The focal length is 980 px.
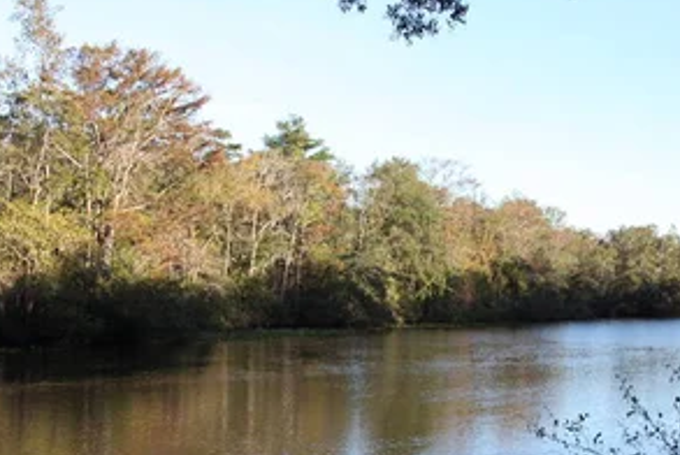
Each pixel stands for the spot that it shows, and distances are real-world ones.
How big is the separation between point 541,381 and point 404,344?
13.3 meters

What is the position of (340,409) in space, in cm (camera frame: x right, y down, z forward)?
(1, 314, 1687)

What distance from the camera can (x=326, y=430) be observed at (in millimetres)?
14584

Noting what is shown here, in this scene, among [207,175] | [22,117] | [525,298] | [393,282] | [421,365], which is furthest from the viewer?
[525,298]

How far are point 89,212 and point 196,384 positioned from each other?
47.2 ft

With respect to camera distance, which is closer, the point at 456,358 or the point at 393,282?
the point at 456,358

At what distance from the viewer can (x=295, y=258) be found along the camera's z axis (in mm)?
45302

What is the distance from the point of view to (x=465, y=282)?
52492 mm

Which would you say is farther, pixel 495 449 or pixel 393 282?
pixel 393 282

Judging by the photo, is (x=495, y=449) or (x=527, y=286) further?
(x=527, y=286)

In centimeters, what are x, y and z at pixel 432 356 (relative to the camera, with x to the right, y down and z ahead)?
(275, 380, 2880)

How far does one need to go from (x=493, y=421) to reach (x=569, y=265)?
45813mm

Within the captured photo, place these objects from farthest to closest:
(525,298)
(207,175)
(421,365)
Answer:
(525,298)
(207,175)
(421,365)

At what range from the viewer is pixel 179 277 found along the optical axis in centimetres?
3410

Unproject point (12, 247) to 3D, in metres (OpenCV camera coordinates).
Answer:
(-9.86, 0.61, 30.13)

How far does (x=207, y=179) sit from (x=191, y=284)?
5.73 m

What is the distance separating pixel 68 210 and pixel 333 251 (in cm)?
1528

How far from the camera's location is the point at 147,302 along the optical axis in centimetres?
3189

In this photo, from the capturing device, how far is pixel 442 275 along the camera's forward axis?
162 ft

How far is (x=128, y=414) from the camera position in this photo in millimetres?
16079

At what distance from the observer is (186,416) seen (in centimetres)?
1604

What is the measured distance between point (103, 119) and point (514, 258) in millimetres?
30531

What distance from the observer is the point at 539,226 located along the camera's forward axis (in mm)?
61544
